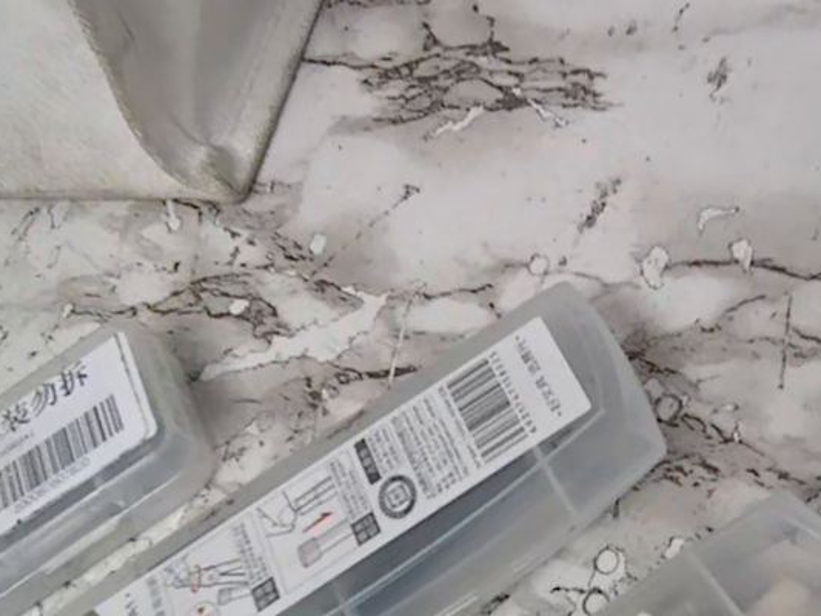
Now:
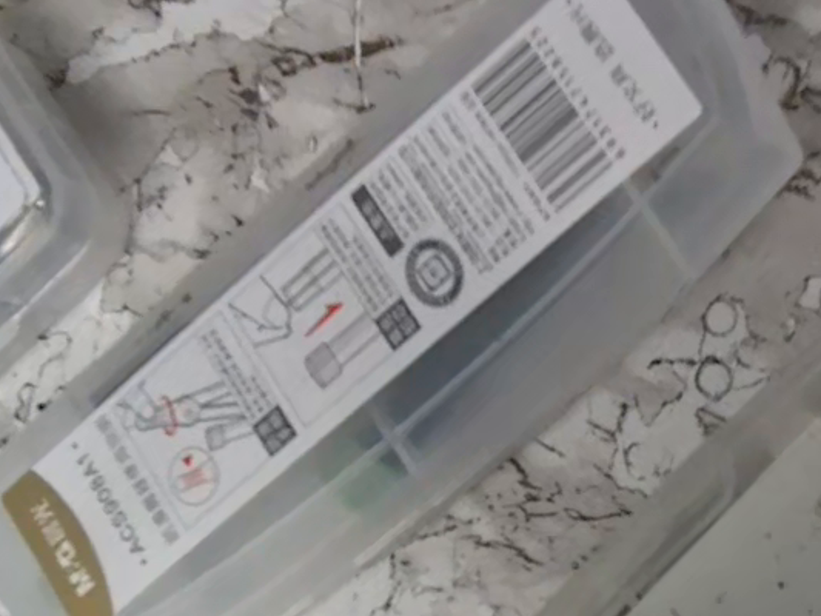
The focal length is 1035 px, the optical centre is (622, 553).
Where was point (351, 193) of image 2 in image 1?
[355, 443]
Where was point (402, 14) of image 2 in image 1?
[425, 352]
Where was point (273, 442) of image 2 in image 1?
[262, 602]
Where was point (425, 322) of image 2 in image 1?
[384, 528]
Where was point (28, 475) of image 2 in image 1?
[89, 613]
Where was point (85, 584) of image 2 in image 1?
out of view
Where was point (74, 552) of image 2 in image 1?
out of view
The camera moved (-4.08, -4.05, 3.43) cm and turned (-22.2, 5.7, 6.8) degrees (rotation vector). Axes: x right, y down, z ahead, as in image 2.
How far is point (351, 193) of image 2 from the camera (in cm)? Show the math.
Match in image 1: (355, 443)
Lens distortion: small, but non-square pixels can throw off triangulation
Depth ≈ 14.0 cm
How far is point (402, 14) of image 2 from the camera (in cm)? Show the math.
Match in image 1: (425, 352)
Lens distortion: small, but non-square pixels can throw off triangulation
Depth ≈ 15.8 cm
